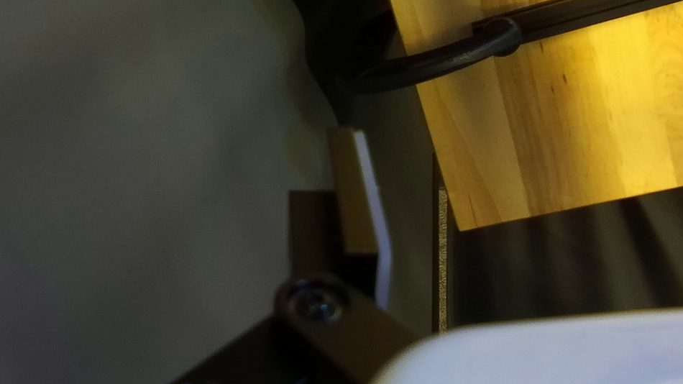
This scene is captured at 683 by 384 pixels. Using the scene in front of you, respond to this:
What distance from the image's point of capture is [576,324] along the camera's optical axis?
8.4 centimetres

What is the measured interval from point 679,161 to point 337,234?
1.551 ft

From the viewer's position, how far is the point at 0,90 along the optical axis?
284mm

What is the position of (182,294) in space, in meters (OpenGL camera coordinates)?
(-0.075, -0.048, -0.359)

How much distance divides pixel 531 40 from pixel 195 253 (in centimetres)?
25.5

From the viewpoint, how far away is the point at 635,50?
1.645 ft

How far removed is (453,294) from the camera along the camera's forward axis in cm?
53.4

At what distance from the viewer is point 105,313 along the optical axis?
0.31 m

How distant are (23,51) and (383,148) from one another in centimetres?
28.1

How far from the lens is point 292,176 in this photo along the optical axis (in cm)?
46.7

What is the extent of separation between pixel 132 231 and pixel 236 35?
6.04 inches

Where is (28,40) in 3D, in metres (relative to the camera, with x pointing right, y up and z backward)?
(-0.127, 0.061, -0.300)

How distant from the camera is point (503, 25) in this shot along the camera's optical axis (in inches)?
18.81

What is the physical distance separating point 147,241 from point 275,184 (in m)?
0.12

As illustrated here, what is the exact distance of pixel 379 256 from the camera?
11.1cm

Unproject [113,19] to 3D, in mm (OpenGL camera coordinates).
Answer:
(-107, 81, -349)

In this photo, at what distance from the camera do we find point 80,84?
32.2 centimetres

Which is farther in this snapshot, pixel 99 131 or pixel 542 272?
pixel 542 272

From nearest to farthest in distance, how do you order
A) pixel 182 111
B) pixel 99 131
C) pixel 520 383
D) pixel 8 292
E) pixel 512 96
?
pixel 520 383, pixel 8 292, pixel 99 131, pixel 182 111, pixel 512 96

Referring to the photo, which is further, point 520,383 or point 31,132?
point 31,132

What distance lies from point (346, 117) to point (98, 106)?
22.1 cm

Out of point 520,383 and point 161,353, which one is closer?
point 520,383

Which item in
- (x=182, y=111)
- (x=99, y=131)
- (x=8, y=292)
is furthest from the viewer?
(x=182, y=111)
